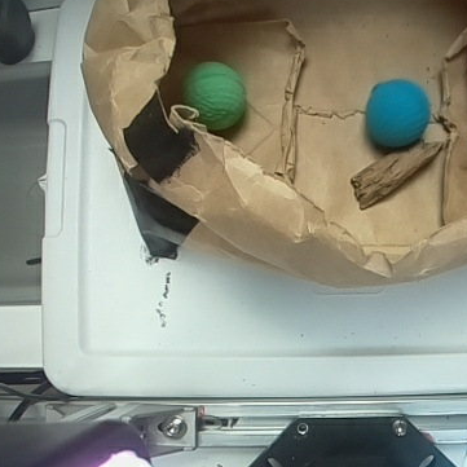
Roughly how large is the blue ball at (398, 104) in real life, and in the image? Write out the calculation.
Real size ~ 3.9 cm
Endpoints: (398, 80), (398, 146)
Size in the image = 146 - 80 = 66 px
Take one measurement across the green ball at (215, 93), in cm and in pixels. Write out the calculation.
Real size ~ 4.3 cm
Endpoints: (196, 66), (236, 122)
Size in the image = sqrt((236 - 196)**2 + (122 - 66)**2) = 69 px
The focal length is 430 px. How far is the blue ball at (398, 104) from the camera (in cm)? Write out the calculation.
Distance = focal length * real size / size in the image = 430 * 3.9 / 66 = 25.4 cm
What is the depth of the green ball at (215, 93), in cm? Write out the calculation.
Distance = focal length * real size / size in the image = 430 * 4.3 / 69 = 26.8 cm
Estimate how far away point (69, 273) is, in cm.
28.5
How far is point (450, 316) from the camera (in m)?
0.277
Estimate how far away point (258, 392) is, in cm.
27.7
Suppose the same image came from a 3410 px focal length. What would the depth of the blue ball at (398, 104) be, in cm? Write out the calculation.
Distance = focal length * real size / size in the image = 3410 * 3.9 / 66 = 201.5 cm
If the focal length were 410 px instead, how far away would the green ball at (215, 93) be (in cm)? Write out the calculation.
Distance = focal length * real size / size in the image = 410 * 4.3 / 69 = 25.6 cm
